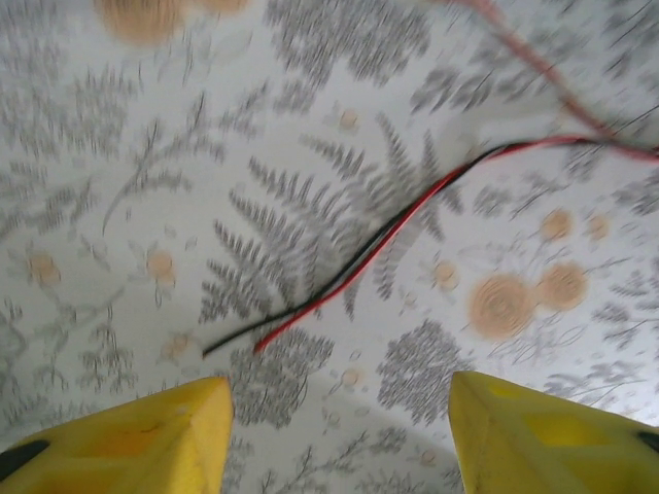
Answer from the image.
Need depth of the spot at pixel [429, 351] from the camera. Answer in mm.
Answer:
About 234 mm.
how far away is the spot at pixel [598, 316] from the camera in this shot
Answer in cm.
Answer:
About 24.5 cm.
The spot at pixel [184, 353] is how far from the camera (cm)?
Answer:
About 21.7 cm.
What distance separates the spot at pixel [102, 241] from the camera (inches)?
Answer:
About 8.1 in.
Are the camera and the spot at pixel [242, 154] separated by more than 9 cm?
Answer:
Yes.
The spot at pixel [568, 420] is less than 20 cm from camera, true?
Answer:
Yes.
